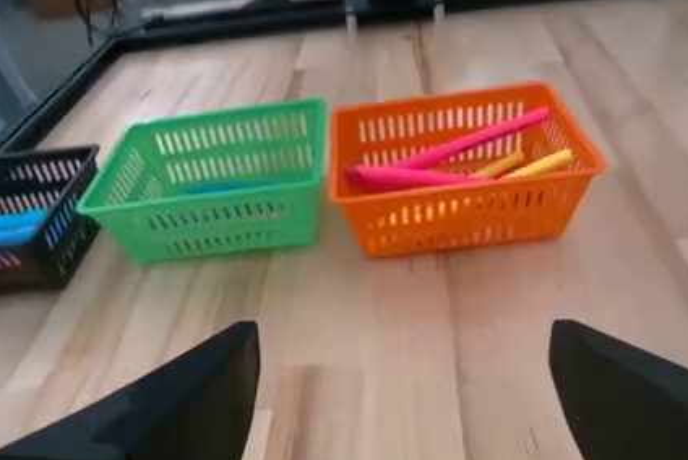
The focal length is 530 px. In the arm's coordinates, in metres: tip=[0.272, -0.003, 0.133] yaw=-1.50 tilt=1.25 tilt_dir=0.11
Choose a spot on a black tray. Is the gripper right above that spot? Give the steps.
Black tray: at (4, 260)
Going straight down, the gripper lands: below the image
Gap right in the image ≈ -0.246 m
Gap up in the image ≈ 0.177 m
Image right, in the arm's axes = (cos(yaw), sin(yaw)) = (cos(-1.50), sin(-1.50)) = (0.071, -0.997)
Image up, in the arm's axes = (-sin(yaw), cos(yaw)) = (0.997, 0.071)
Move = gap right × image right + gap up × image up = -0.246 × (0.071, -0.997) + 0.177 × (0.997, 0.071) = (0.159, 0.258) m
New position = tip + move = (0.272, -0.003) + (0.159, 0.258) = (0.431, 0.255) m
Distance to move = √(0.159² + 0.258²) = 0.303 m
Lined up (within 0.02 m)? 0.303 ≥ 0.02, so no
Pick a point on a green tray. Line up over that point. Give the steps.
Green tray: at (215, 221)
Going straight down, the gripper lands: below the image
Gap right in the image ≈ -0.115 m
Gap up in the image ≈ 0.199 m
Image right, in the arm's axes = (cos(yaw), sin(yaw)) = (cos(-1.50), sin(-1.50)) = (0.071, -0.997)
Image up, in the arm's axes = (-sin(yaw), cos(yaw)) = (0.997, 0.071)
Move = gap right × image right + gap up × image up = -0.115 × (0.071, -0.997) + 0.199 × (0.997, 0.071) = (0.190, 0.129) m
New position = tip + move = (0.272, -0.003) + (0.190, 0.129) = (0.462, 0.126) m
Distance to move = √(0.190² + 0.129²) = 0.230 m
Lined up to begin with (within 0.02 m)? 0.230 ≥ 0.02, so no
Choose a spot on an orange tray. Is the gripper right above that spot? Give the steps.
Orange tray: at (464, 210)
Going straight down, the gripper lands: below the image
Gap right in the image ≈ 0.037 m
Gap up in the image ≈ 0.181 m
Image right, in the arm's axes = (cos(yaw), sin(yaw)) = (cos(-1.50), sin(-1.50)) = (0.071, -0.997)
Image up, in the arm's axes = (-sin(yaw), cos(yaw)) = (0.997, 0.071)
Move = gap right × image right + gap up × image up = 0.037 × (0.071, -0.997) + 0.181 × (0.997, 0.071) = (0.183, -0.024) m
New position = tip + move = (0.272, -0.003) + (0.183, -0.024) = (0.455, -0.027) m
Distance to move = √(0.183² + (-0.024)²) = 0.185 m
Lined up (within 0.02 m)? 0.185 ≥ 0.02, so no
